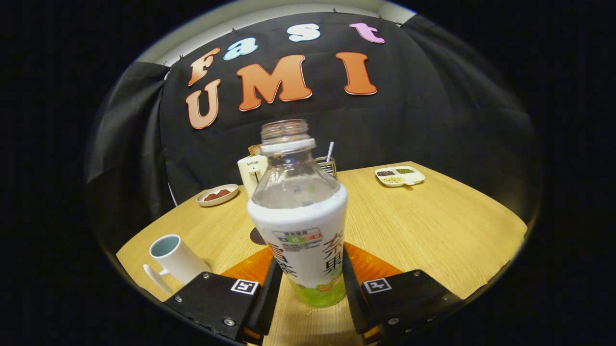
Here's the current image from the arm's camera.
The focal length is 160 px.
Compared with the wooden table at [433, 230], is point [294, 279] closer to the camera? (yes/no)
yes
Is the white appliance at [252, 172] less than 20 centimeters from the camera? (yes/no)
no
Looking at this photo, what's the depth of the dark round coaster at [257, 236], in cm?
roughly 28.7 centimeters
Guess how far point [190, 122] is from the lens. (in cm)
roughly 65.6 centimeters
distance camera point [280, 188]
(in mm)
roughly 79 millimeters
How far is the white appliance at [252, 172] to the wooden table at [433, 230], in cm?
roughly 45.3 centimeters
